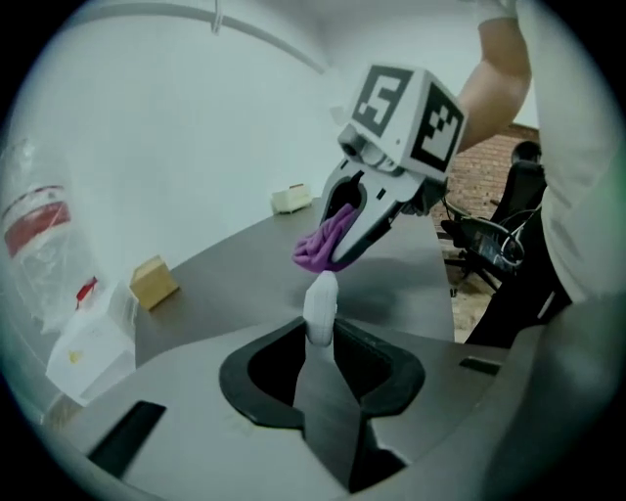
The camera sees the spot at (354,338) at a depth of 75 millimeters.
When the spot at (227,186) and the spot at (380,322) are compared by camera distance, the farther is the spot at (227,186).
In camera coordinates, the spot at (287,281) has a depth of 277 millimeters.
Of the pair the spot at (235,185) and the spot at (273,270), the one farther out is the spot at (235,185).
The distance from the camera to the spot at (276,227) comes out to 620 millimeters.
